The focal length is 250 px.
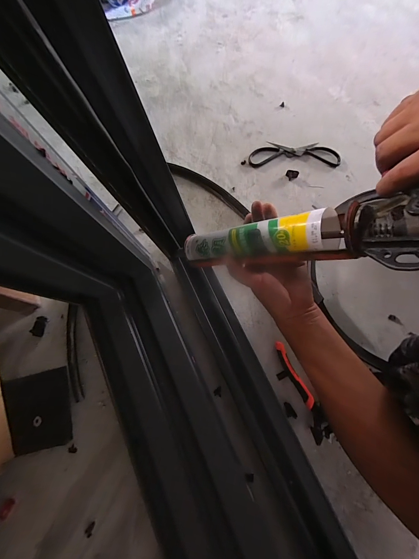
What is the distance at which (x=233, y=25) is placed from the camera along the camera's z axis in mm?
761

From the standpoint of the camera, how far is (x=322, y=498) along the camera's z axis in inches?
14.68

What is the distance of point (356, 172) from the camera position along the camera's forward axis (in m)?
0.589

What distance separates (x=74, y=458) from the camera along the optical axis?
41.2 centimetres

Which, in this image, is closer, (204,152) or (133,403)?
(133,403)

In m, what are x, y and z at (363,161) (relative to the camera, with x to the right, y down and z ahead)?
(0.369, -0.283, 0.598)

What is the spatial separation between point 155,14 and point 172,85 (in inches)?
11.86

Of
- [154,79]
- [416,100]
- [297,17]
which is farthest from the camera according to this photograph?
[297,17]

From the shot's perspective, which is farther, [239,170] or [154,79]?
[154,79]

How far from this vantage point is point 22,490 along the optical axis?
0.394 m

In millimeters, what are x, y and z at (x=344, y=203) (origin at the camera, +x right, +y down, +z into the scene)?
(291, -163, 535)

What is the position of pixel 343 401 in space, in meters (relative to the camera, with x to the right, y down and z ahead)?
(0.148, 0.135, 0.275)

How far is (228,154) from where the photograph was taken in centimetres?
60.2

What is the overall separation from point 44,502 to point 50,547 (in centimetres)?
6.2

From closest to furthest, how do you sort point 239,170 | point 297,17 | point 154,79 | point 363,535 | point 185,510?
point 185,510
point 363,535
point 239,170
point 154,79
point 297,17

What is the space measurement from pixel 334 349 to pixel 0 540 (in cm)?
57.2

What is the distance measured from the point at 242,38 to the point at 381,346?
920mm

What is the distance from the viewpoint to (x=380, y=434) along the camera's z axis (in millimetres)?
252

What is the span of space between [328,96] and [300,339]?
0.709 m

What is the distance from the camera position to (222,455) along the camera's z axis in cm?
37.6

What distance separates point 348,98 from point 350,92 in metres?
0.025

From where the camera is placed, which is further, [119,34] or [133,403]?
[119,34]

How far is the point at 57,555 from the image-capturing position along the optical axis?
0.380m
